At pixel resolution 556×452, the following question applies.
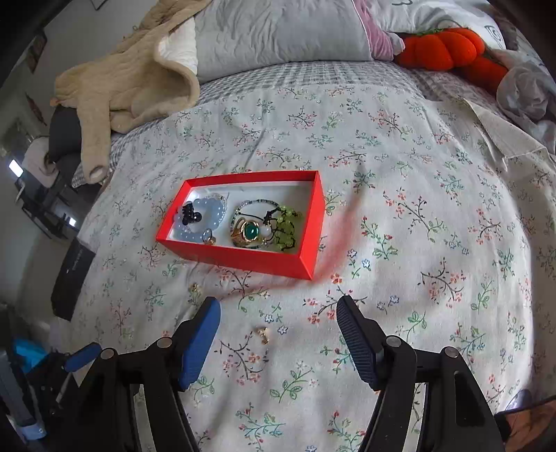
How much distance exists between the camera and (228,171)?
0.315 metres

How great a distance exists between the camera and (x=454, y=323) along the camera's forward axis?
14.5 cm

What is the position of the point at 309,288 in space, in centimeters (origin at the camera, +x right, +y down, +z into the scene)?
(2.9, 4.1, 20.1)

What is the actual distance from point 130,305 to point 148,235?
118 mm

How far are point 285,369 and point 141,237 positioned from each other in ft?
0.983

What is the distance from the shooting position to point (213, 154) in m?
0.387

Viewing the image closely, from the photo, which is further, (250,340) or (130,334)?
(130,334)

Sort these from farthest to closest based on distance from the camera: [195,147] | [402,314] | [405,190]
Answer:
[195,147] > [405,190] > [402,314]

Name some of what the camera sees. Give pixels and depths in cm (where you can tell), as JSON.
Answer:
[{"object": "green bead bracelet", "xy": [286, 226]}, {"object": "pale blue bead bracelet", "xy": [205, 216]}, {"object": "beige blanket", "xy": [132, 76]}, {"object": "red box", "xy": [243, 257], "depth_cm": 19.2}, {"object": "green stone", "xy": [247, 232], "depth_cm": 19.5}]

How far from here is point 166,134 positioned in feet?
1.498

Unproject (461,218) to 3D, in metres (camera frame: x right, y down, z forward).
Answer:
(0.220, -0.032, 0.187)

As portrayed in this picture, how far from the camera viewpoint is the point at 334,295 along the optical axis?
0.196 m

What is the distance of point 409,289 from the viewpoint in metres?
0.177

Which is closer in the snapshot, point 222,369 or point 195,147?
point 222,369

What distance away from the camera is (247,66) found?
517 millimetres

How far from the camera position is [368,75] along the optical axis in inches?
13.89

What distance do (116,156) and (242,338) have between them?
0.809 meters

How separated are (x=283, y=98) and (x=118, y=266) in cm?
43.9
